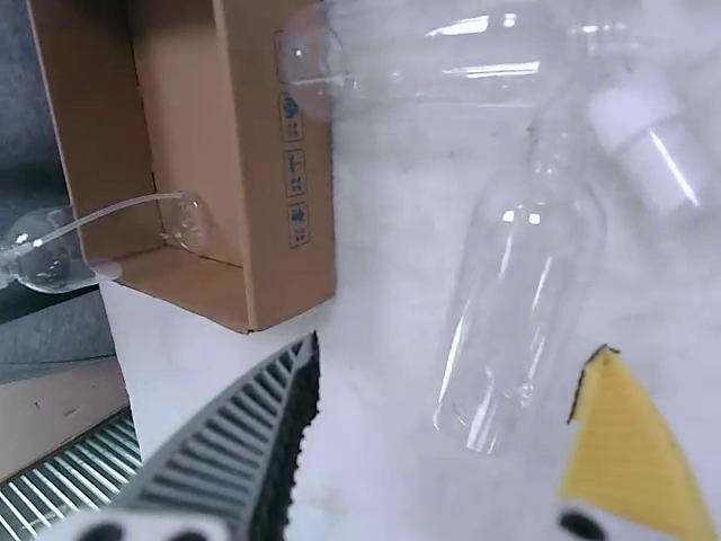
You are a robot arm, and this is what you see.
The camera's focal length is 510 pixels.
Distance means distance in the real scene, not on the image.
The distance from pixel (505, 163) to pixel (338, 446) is 202 mm.
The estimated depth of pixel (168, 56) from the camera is 295 mm.
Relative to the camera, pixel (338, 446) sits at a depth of 311 mm.
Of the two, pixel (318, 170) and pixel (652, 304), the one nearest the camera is pixel (652, 304).
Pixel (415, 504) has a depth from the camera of 276 mm.
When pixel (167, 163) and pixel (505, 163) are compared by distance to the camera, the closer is pixel (505, 163).
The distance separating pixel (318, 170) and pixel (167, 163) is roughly 147 mm.
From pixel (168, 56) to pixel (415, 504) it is 287 mm.
